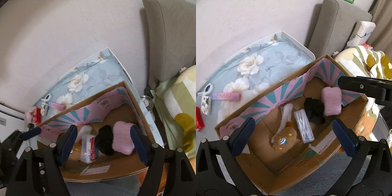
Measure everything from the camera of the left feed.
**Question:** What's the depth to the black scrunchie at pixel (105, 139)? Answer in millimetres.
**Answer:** 212 millimetres

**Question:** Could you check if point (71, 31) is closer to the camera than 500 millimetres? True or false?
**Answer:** true

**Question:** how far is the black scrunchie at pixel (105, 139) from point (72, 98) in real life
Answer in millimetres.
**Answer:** 217 millimetres

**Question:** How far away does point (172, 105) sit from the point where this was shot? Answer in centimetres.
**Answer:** 29.9 centimetres

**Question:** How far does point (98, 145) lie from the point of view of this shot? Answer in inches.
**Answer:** 8.4 inches

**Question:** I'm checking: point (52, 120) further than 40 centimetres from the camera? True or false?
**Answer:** false

